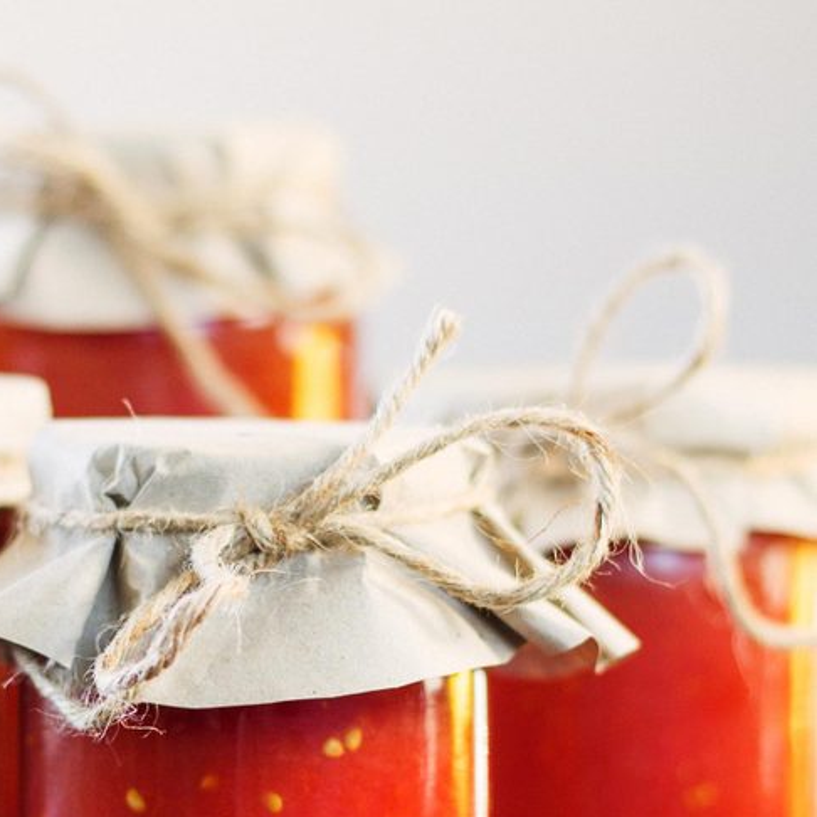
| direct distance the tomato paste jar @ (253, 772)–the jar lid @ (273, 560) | 0.034 m |
